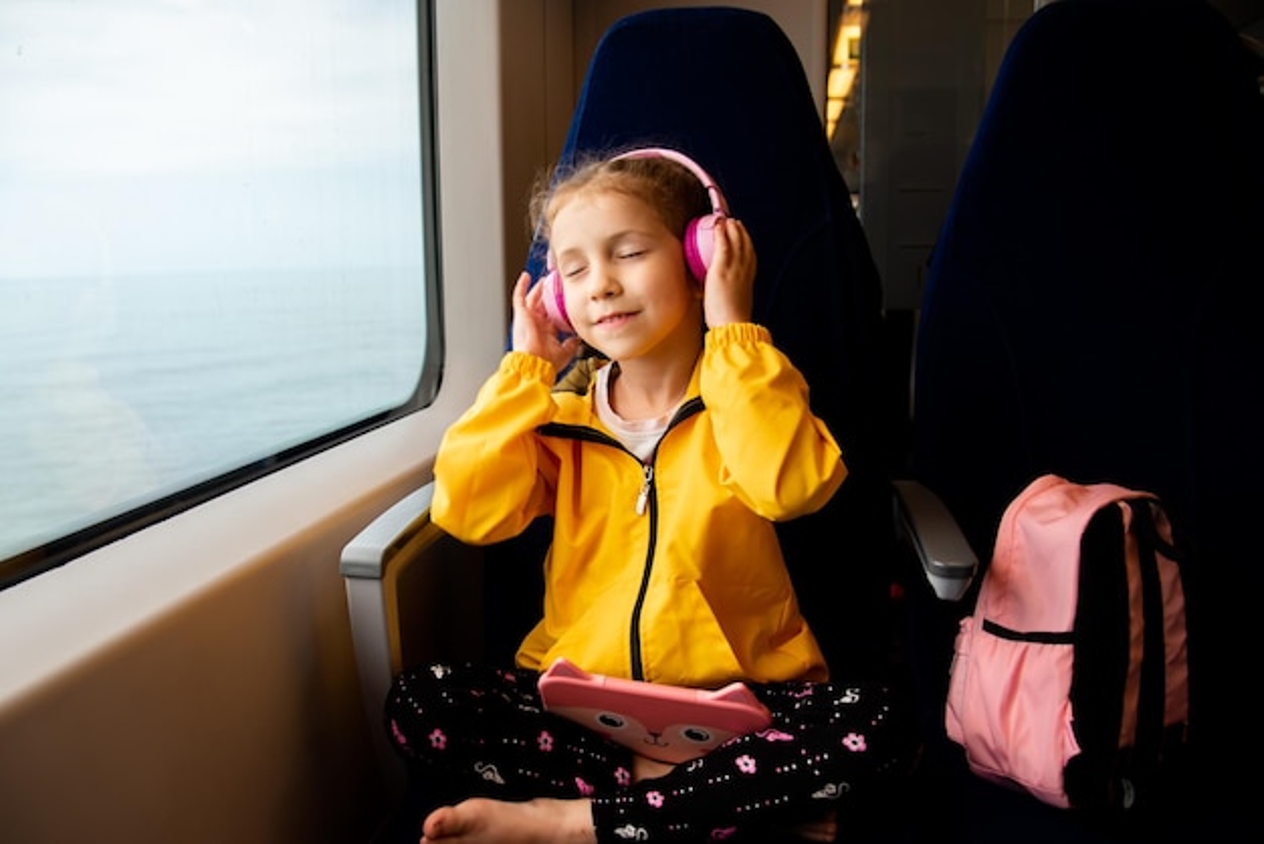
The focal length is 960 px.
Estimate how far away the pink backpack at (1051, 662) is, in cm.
106.8
